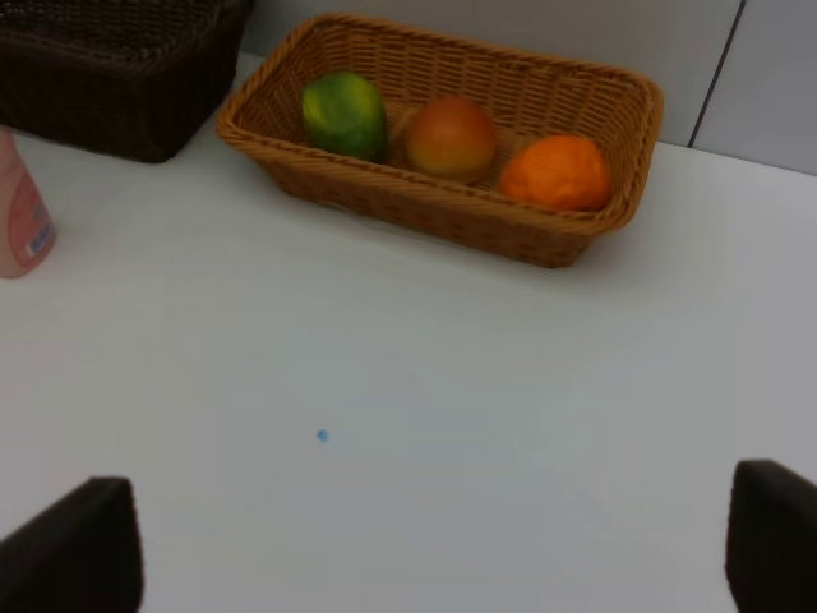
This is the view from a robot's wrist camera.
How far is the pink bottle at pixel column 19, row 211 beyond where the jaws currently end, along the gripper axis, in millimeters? 372mm
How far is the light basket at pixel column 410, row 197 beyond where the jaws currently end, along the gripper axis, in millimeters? 386mm
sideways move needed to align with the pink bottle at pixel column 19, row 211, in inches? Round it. 9in left
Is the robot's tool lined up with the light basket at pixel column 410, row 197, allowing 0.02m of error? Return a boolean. false
